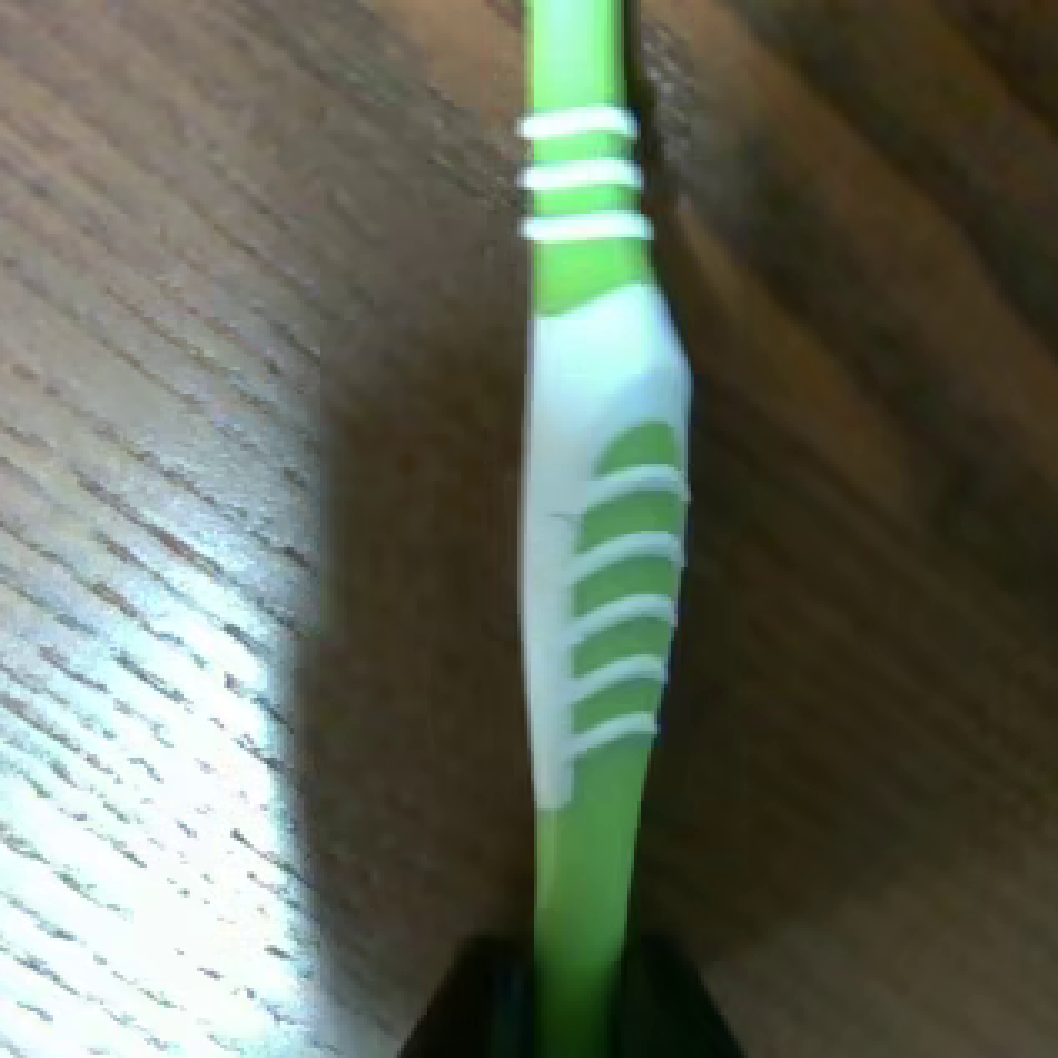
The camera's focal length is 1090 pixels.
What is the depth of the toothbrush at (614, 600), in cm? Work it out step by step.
True span ≈ 1.3 cm
Edge pixels: (522, 600), (675, 600)
Span in the image = 675 - 522 = 153 px
Depth = focal length · true span / span in the image = 1090 · 1.3 / 153 = 9.3 cm
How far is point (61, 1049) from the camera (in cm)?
10.4
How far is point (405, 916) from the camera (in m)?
0.100
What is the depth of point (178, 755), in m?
0.095
